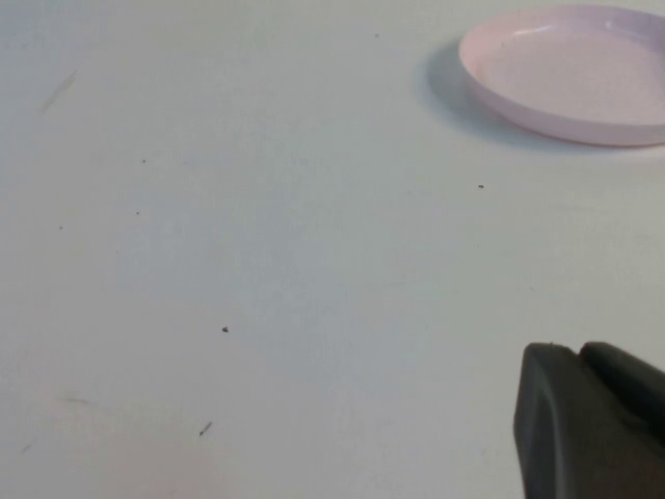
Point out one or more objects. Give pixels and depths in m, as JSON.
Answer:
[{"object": "pink plate", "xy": [572, 73], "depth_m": 0.393}]

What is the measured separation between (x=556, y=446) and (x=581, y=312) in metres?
0.185

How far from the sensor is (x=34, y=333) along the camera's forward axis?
0.828ft

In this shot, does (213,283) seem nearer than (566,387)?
No

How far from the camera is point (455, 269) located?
26.5 centimetres

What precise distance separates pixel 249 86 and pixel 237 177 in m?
0.098

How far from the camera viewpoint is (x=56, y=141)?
356mm

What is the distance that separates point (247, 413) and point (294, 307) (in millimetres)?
51

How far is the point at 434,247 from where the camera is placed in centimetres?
27.6

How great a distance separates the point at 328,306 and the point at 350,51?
0.767 ft

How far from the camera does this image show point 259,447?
0.687 ft

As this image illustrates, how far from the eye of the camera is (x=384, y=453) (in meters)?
0.205

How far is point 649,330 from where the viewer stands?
0.780 ft

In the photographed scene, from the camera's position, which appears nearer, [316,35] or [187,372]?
[187,372]

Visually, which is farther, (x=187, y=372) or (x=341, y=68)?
(x=341, y=68)

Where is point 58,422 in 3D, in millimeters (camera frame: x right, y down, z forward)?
(-94, 58, 221)

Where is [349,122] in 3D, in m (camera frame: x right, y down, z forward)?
(0.012, -0.077, 0.358)

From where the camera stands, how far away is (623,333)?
0.237 meters
